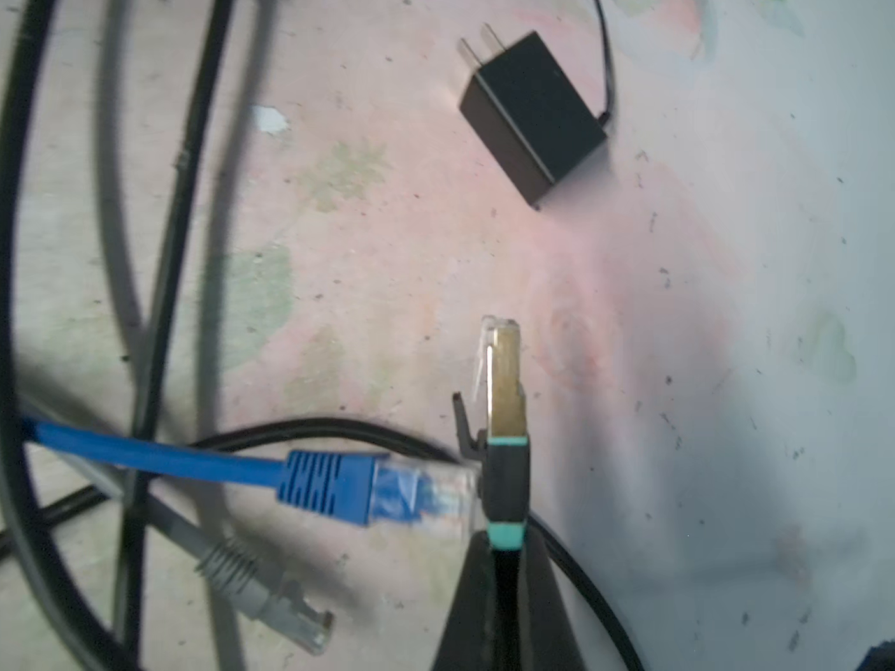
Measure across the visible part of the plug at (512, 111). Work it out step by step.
Real size ~ 4.0 cm
Opposite edges: (478, 136), (566, 75)
Size in pixels = sqrt((566 - 478)**2 + (136 - 75)**2) = 107 px
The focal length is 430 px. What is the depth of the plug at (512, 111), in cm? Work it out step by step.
Depth = focal length * real size / size in pixels = 430 * 4.0 / 107 = 16.1 cm
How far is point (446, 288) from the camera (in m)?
0.170
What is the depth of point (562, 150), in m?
0.164
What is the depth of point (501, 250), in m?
0.180
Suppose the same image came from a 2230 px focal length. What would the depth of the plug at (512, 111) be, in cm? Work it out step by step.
Depth = focal length * real size / size in pixels = 2230 * 4.0 / 107 = 83.4 cm
